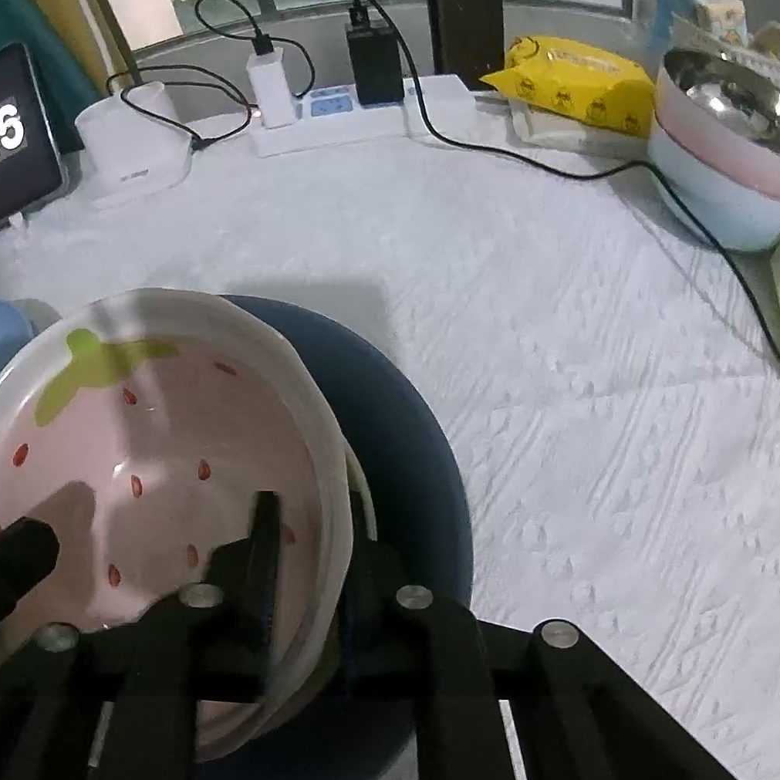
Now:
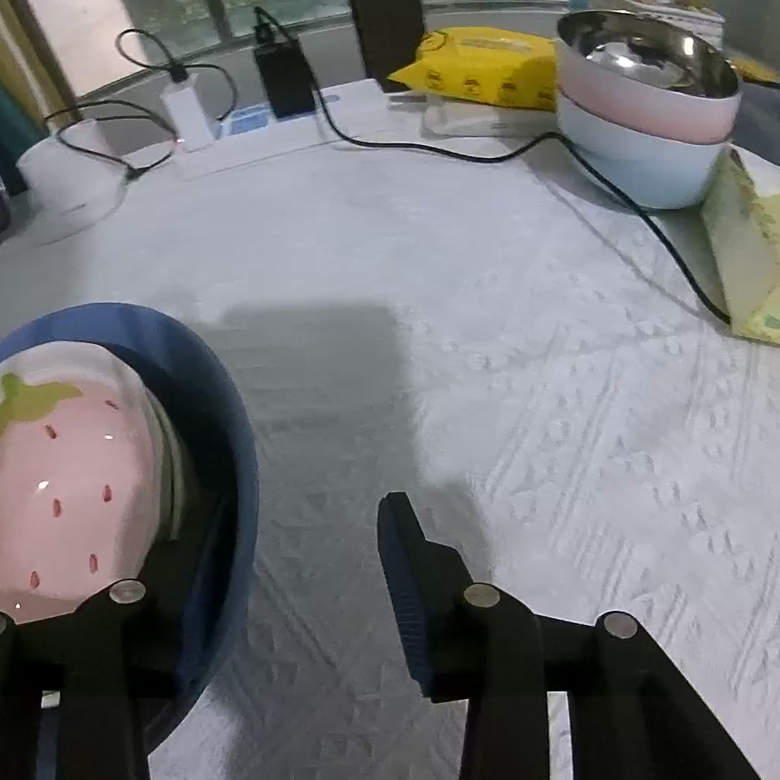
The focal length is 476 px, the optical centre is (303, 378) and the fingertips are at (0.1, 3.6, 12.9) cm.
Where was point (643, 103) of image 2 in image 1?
[736, 152]
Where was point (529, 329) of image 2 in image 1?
[625, 355]
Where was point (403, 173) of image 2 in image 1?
[491, 178]
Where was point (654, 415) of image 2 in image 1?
[726, 448]
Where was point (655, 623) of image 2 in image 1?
[717, 635]
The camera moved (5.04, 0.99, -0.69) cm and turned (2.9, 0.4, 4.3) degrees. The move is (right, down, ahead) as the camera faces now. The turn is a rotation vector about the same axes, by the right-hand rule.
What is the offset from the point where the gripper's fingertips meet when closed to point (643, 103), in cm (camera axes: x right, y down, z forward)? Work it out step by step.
Same point in image 1: (736, 152)
Lens distortion: too large to triangulate
Depth ≈ 15.7 cm
Right of the camera ≈ 16.5 cm
Down from the camera ≈ -13.3 cm
From the fingertips = (right, down, depth) - fingertips = (16.5, -13.3, 15.7) - (0.1, 3.6, 12.9) = (16.4, -16.9, 2.8) cm
Would closing now pinch that exact spot? no
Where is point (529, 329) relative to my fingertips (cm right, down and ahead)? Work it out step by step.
Same point in image 1: (625, 355)
Lens distortion: too large to triangulate
Depth ≈ 20.4 cm
Right of the camera ≈ 10.6 cm
Down from the camera ≈ -2.3 cm
From the fingertips = (right, down, depth) - fingertips = (10.6, -2.3, 20.4) - (0.1, 3.6, 12.9) = (10.5, -5.9, 7.5) cm
Would closing now pinch that exact spot? no
